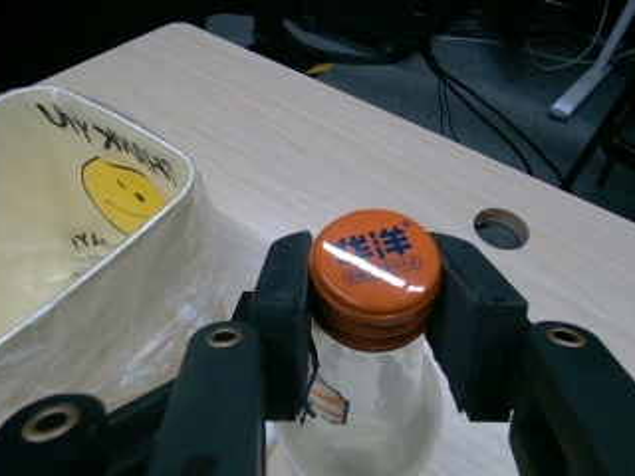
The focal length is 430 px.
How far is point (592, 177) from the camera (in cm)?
136.9
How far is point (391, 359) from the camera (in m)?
0.09
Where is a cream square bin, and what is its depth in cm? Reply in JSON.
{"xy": [38, 171], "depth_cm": 29.9}
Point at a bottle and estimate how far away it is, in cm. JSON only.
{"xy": [364, 431], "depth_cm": 10.4}
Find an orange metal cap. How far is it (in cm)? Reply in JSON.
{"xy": [376, 264], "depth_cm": 8.6}
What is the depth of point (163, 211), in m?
0.21
